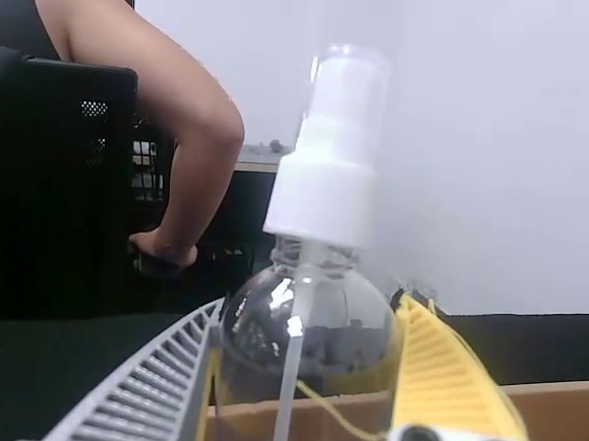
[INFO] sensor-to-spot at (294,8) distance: 189 cm
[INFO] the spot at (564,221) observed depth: 82 cm
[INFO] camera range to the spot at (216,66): 195 cm
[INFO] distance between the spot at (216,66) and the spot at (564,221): 153 cm
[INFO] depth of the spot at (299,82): 197 cm
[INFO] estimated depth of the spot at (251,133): 204 cm
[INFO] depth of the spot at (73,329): 28 cm
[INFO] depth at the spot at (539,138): 88 cm
